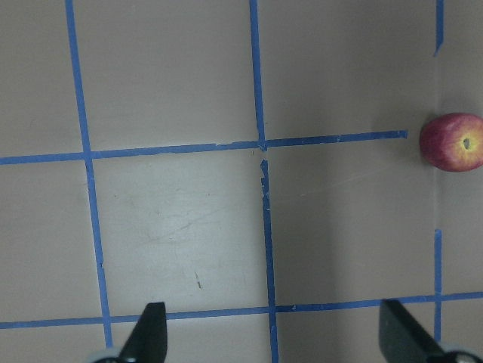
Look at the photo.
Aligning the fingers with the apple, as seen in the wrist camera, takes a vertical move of 0.081m up.
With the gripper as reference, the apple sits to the right.
